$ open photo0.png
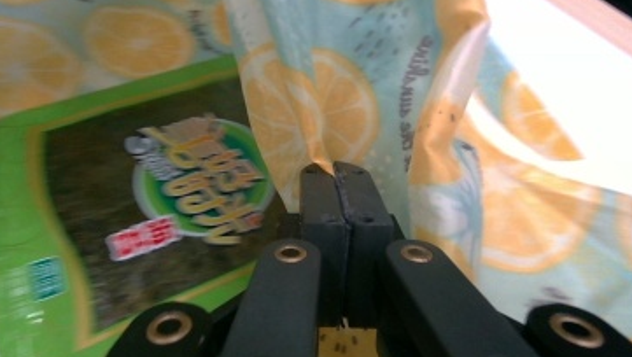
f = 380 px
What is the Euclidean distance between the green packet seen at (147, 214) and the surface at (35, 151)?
5.0 cm
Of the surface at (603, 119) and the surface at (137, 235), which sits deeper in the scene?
the surface at (603, 119)
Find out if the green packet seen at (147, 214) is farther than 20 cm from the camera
nope
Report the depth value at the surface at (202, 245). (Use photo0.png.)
13.1 cm
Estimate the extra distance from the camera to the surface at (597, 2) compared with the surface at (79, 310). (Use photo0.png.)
21.2 cm
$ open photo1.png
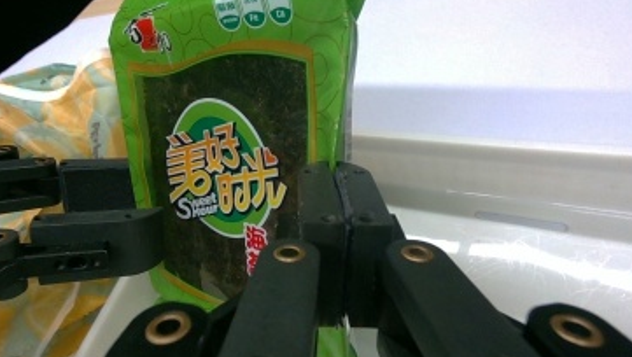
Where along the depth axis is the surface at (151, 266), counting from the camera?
13.4 cm
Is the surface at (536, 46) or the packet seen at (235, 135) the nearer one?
the packet seen at (235, 135)
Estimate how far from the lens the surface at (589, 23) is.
22.0 cm
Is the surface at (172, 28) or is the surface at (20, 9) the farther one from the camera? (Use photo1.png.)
the surface at (20, 9)
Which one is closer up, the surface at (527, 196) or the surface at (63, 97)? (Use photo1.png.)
the surface at (527, 196)
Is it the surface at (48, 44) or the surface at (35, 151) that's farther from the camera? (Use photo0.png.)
the surface at (48, 44)
